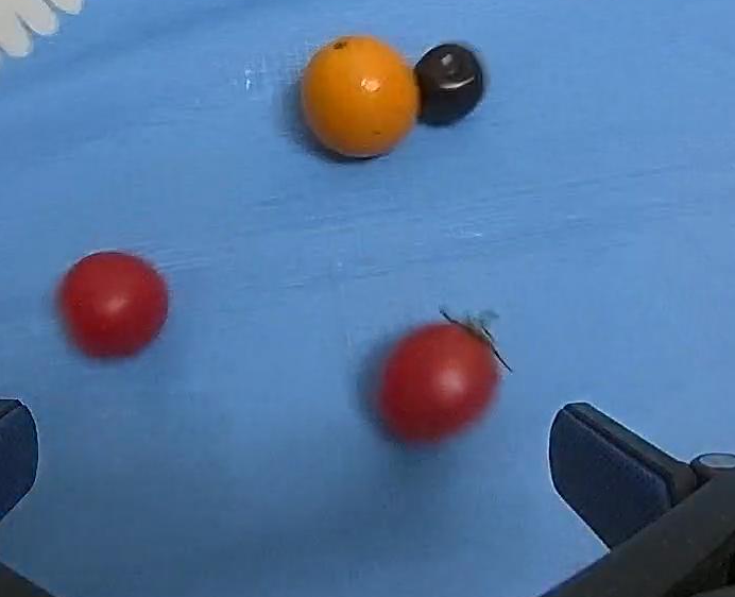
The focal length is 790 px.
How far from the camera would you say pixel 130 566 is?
0.646 ft

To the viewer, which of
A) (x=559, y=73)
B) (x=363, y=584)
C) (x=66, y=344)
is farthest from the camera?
(x=559, y=73)

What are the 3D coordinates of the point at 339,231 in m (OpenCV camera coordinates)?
(-0.009, -0.021, 0.246)

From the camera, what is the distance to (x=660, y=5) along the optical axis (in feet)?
0.984

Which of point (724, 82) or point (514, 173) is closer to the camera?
point (514, 173)

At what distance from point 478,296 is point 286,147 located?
0.082m

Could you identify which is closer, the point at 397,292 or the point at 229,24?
the point at 397,292

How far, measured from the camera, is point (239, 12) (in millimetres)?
289

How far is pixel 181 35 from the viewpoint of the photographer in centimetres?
28.3

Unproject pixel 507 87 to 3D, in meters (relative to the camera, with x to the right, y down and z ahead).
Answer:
(0.051, -0.075, 0.275)

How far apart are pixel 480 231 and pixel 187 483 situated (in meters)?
0.118

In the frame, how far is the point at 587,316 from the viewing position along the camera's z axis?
9.25 inches

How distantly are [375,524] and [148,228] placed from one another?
11.6 centimetres

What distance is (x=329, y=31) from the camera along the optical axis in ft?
0.934

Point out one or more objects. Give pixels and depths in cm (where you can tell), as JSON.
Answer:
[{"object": "red tomato", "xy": [112, 303], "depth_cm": 21.3}, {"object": "small dark fruit", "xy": [449, 83], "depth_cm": 25.2}, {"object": "orange", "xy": [359, 96], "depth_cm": 24.1}, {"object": "blue cloth", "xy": [694, 168], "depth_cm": 26.2}, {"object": "stem", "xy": [477, 326]}]

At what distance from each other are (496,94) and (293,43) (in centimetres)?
7.8

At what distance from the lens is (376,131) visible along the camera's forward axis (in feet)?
0.806

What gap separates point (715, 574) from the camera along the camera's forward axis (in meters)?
0.079
